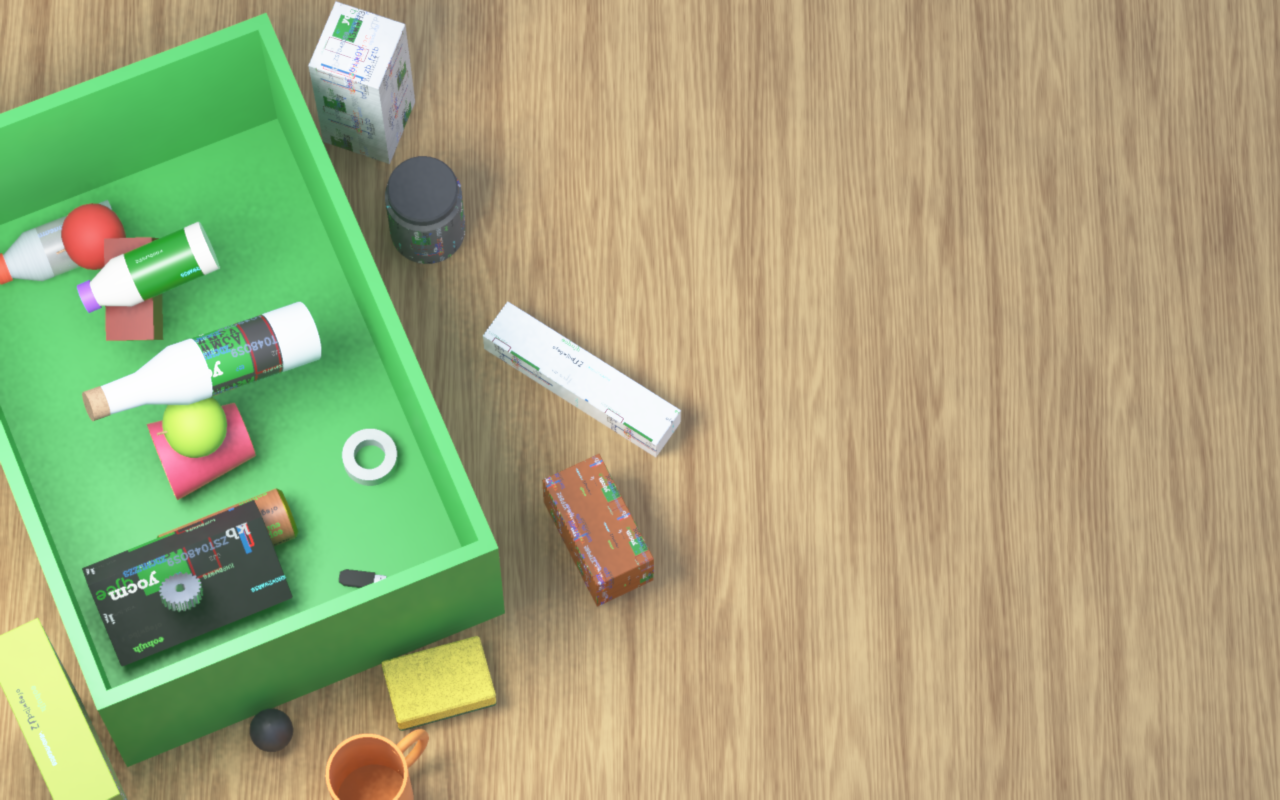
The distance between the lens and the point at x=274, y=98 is 3.82 m.
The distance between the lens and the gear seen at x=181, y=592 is 3.61 m.
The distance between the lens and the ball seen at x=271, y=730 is 3.63 m.
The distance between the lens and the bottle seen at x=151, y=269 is 3.64 m.
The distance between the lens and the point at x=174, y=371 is 3.59 m.
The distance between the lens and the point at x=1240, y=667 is 3.70 m.
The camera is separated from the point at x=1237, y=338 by 3.81 m.
